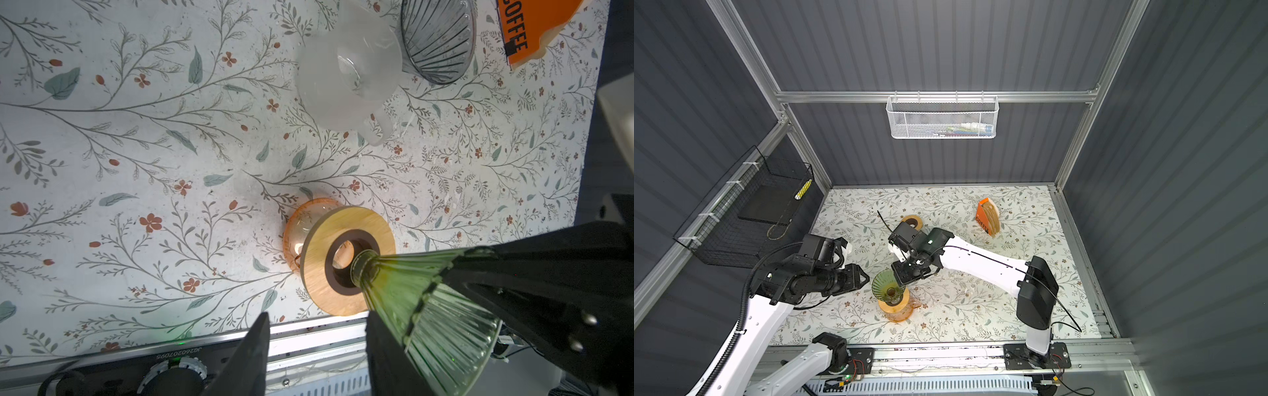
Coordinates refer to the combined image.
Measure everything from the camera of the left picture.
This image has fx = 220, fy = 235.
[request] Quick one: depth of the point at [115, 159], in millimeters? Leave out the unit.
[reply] 219
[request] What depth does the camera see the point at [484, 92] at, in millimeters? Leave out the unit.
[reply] 392
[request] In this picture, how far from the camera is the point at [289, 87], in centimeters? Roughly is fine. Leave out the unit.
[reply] 27
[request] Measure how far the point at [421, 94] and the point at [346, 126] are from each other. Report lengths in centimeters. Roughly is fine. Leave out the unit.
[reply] 15
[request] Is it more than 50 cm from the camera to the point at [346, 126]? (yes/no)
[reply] no
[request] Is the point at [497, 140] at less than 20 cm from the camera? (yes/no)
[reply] no
